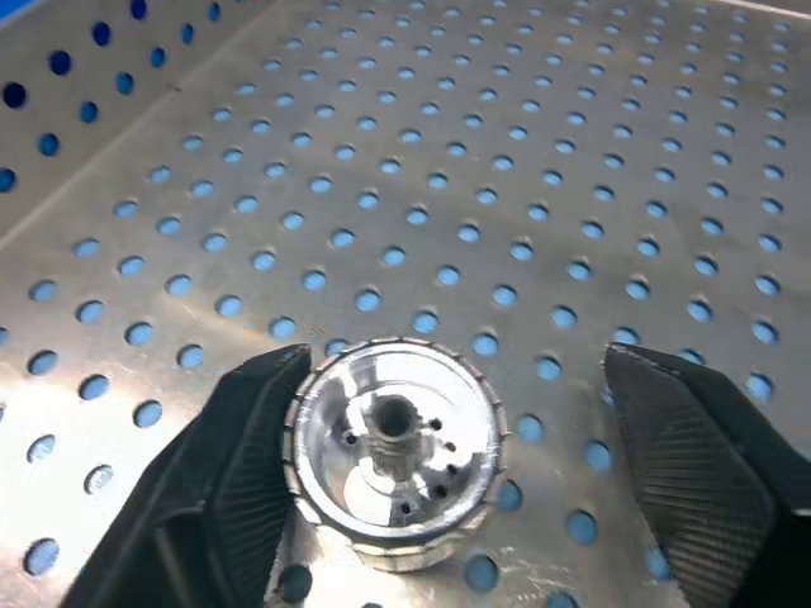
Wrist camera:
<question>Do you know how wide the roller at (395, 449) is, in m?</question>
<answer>0.038 m</answer>
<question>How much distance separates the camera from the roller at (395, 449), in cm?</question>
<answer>8.4 cm</answer>
